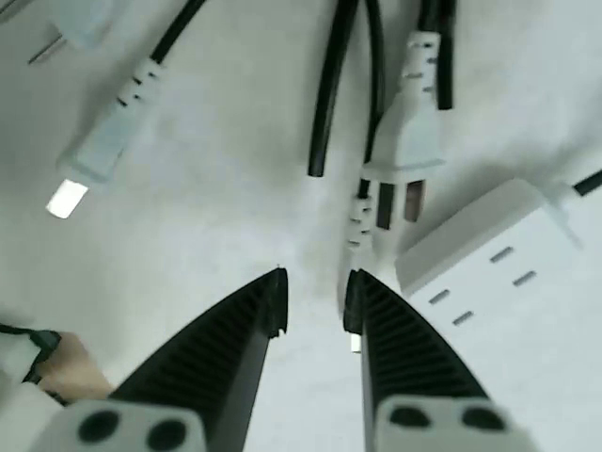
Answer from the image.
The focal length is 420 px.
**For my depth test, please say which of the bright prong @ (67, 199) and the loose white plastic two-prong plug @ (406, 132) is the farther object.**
It's the bright prong.

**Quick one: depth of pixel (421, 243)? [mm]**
Maybe 143 millimetres.

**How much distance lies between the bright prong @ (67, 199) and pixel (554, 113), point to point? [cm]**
16 centimetres

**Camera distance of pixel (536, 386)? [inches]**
Estimated at 7 inches.

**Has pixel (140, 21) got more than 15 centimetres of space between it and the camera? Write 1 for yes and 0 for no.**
0

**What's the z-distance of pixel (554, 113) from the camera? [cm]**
The depth is 12 centimetres.

